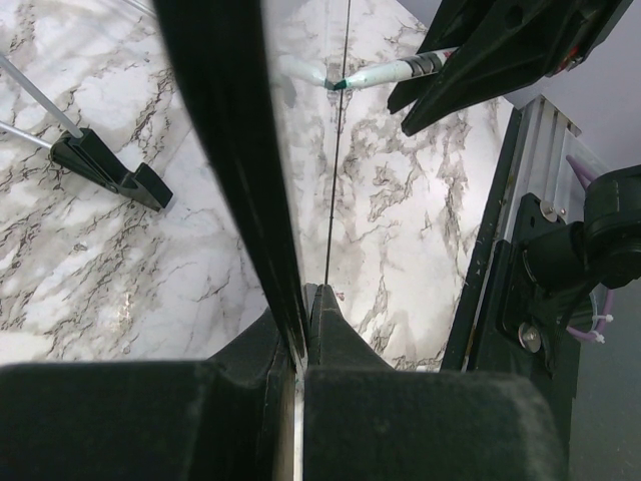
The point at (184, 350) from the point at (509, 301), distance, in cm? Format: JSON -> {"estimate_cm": 30.9}
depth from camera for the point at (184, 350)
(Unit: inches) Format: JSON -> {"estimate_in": 9.7}
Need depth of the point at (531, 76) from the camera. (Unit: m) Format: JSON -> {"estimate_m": 0.213}
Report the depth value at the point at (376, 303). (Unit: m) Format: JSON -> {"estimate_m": 0.327}
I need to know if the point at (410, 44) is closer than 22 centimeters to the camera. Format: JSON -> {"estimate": false}
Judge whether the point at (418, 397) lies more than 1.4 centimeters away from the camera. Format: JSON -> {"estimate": true}
